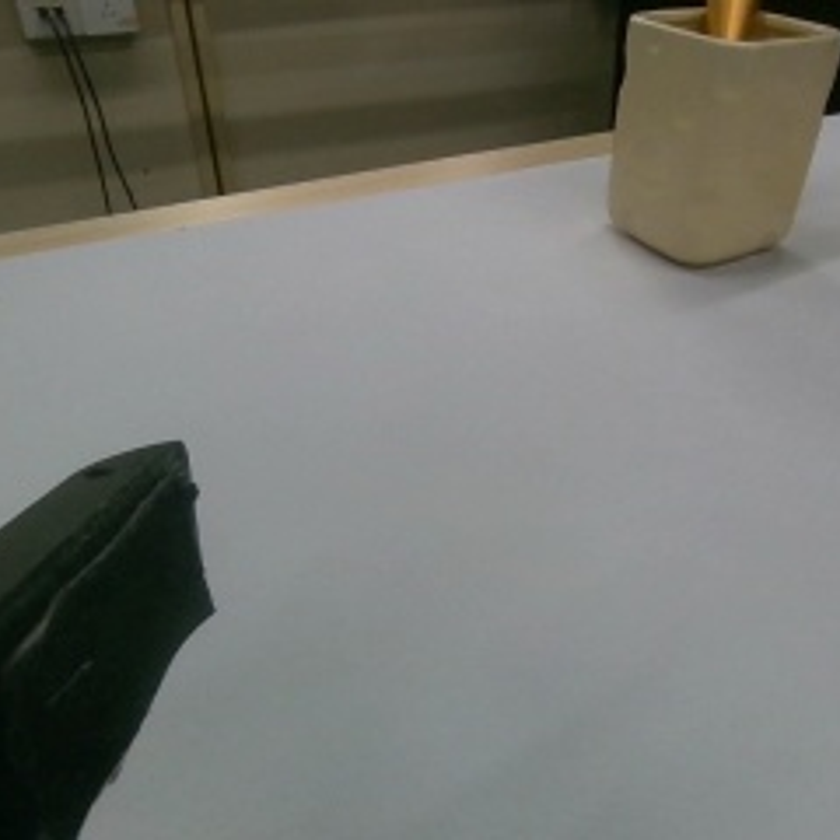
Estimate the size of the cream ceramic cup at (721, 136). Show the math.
Physical size ~ 10.0 cm
Edge pixels: (704, 262), (734, 44)
Size in the image = sqrt((734 - 704)**2 + (262 - 44)**2) = 220 px
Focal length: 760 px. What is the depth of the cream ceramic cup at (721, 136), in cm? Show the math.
Distance = focal length * physical size / size in the image = 760 * 10.0 / 220 = 34.5 cm
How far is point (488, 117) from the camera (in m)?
1.75
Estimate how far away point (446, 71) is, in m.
1.63
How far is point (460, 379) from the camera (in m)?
0.31
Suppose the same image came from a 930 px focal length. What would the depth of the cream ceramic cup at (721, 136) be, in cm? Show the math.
Distance = focal length * physical size / size in the image = 930 * 10.0 / 220 = 42.3 cm
